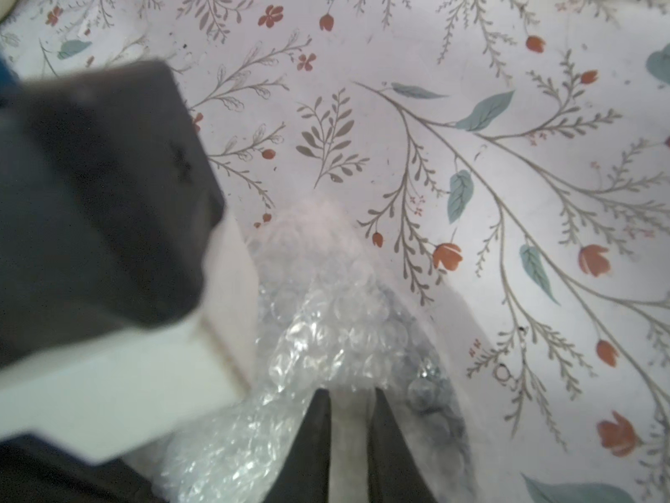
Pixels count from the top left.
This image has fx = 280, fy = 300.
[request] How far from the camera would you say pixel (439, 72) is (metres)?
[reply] Its depth is about 0.138 m.
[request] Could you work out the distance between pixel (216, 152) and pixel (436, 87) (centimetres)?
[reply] My estimate is 12.5 cm.
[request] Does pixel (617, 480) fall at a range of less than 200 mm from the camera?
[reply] yes
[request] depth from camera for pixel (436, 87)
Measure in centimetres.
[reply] Pixel (436, 87) sits about 13.6 cm away.
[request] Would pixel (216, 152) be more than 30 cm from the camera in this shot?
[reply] no
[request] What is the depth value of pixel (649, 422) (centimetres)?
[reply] Maybe 9.0 cm.
